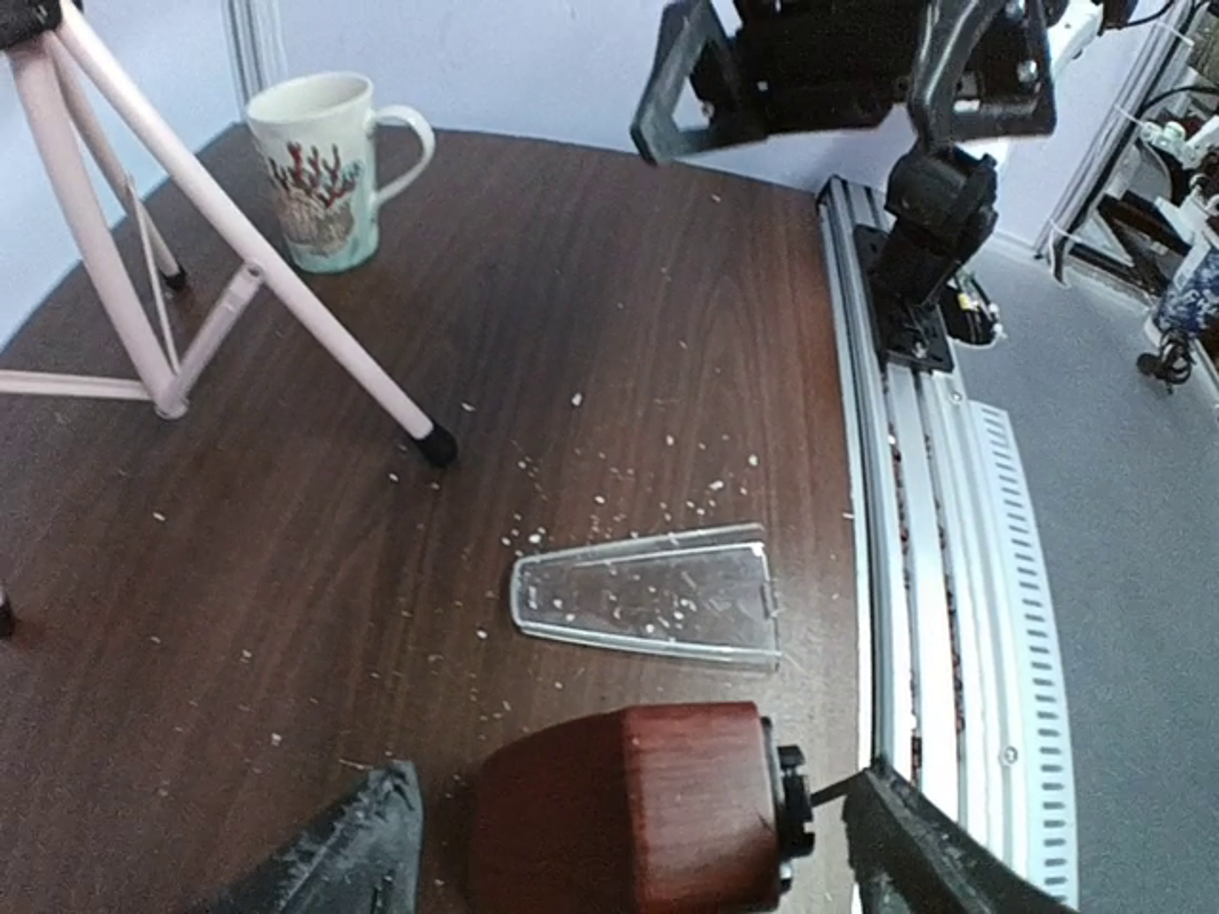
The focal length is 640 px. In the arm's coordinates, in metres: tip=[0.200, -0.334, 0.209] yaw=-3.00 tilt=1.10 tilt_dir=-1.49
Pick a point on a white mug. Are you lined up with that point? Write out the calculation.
White mug: pixel (315, 122)
Where the gripper would land if lowered straight down: (633, 802)
Gap right in the image ~ -0.204 m
Gap up in the image ~ 0.375 m
Image right, in the arm's axes = (cos(yaw), sin(yaw)) = (cos(-3.00), sin(-3.00)) = (-0.990, -0.141)
Image up, in the arm's axes = (-sin(yaw), cos(yaw)) = (0.141, -0.990)
Move = gap right * image right + gap up * image up = -0.204 * (-0.990, -0.141) + 0.375 * (0.141, -0.990) = (0.255, -0.342) m
Target = tip + move = (0.200, -0.334) + (0.255, -0.342) = (0.455, -0.676) m
Distance to move = sqrt(0.255**2 + (-0.342)**2) = 0.427 m
Lined up (within 0.02 m)? 0.427 >= 0.02, so no
